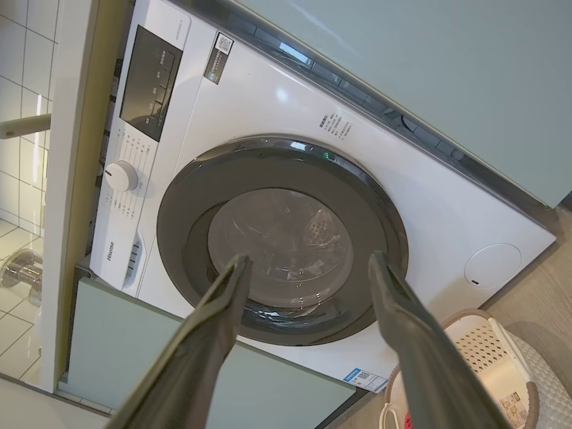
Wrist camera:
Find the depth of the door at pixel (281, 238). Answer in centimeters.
58.5 cm.
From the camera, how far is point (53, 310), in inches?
28.9 in.
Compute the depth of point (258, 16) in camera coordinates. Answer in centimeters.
41.1 cm.
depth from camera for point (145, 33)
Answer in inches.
17.3 in.
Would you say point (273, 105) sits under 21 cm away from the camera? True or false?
False.
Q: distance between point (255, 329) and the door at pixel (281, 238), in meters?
0.231 m.
